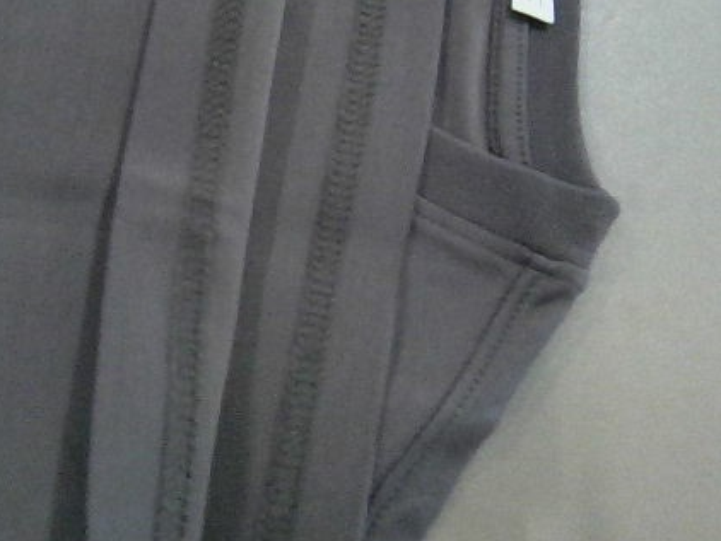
How much distance separates the camera from the surface at (x=168, y=164) in mm?
About 171 millimetres from the camera.
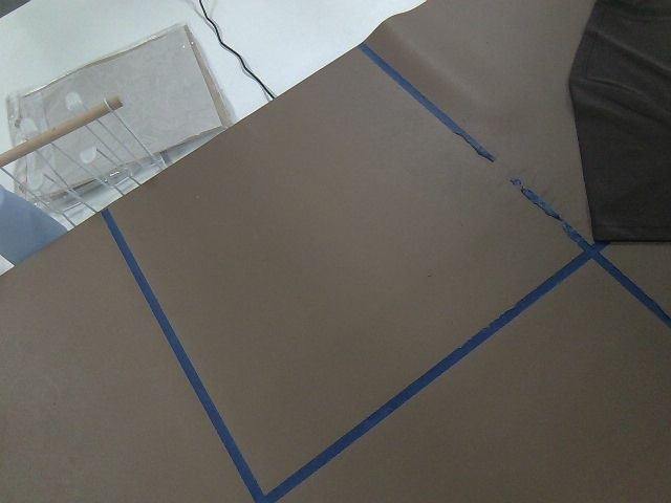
How much distance separates the camera from the surface at (x=99, y=291) in mm?
About 564 millimetres from the camera.
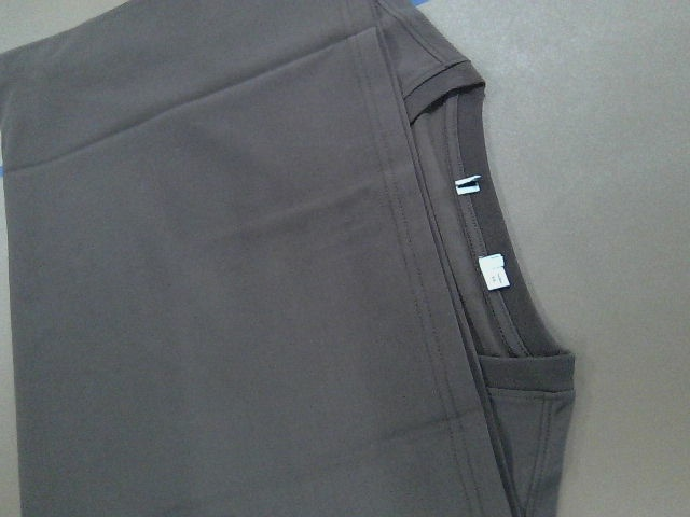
How much distance separates the camera from the surface at (x=308, y=204) in mm?
About 330 millimetres from the camera.
